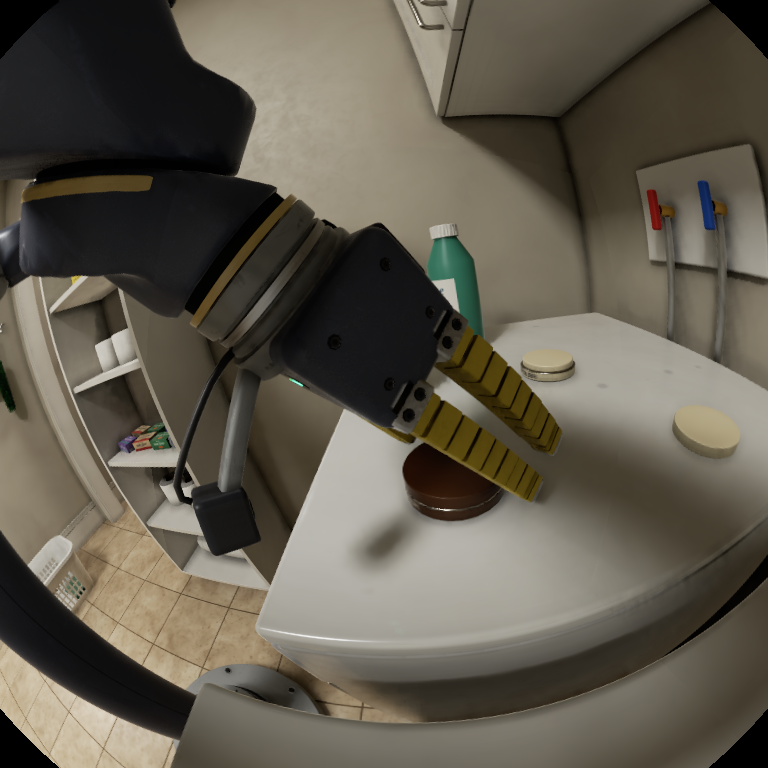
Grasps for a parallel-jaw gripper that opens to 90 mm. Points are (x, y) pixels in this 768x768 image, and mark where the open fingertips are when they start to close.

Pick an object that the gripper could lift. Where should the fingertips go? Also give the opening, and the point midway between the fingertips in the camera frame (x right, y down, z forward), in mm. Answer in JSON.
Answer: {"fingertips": [[666, 418], [744, 448]], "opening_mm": 90, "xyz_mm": [283, 43, 155]}

